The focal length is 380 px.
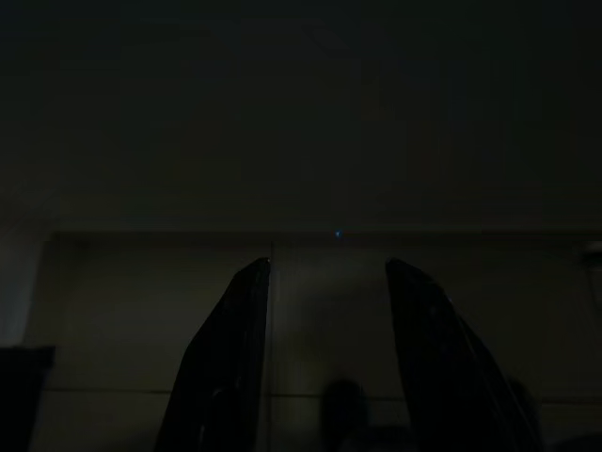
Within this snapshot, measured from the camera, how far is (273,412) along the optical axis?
64.5 cm

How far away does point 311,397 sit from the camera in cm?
64.1

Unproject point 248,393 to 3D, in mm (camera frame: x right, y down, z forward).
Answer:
(-11, 33, 75)

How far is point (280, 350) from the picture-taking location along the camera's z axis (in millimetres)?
687

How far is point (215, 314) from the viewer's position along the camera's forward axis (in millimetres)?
85

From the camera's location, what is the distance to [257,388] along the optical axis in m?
0.083

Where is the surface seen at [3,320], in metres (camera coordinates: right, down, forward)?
(-0.468, 0.148, 0.594)

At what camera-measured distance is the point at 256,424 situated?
8.1 cm

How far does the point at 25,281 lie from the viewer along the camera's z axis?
0.642 meters

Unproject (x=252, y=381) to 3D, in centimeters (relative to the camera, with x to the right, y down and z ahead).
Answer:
(-1.1, 3.2, 7.9)

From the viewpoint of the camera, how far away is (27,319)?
645 millimetres

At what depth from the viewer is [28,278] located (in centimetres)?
64.5
